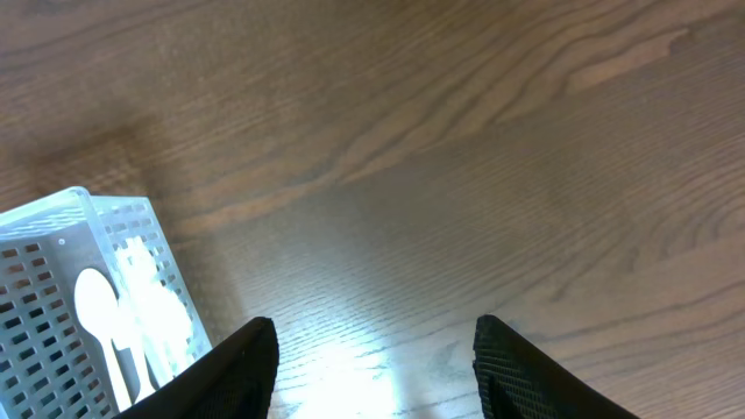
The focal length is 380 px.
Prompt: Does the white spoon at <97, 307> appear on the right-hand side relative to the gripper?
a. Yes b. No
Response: b

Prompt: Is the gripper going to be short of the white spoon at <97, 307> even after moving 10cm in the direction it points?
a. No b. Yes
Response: b

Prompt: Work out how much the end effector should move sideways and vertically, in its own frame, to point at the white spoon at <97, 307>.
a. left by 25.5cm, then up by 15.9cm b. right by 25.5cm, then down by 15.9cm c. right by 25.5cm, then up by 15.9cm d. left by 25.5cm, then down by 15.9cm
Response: d

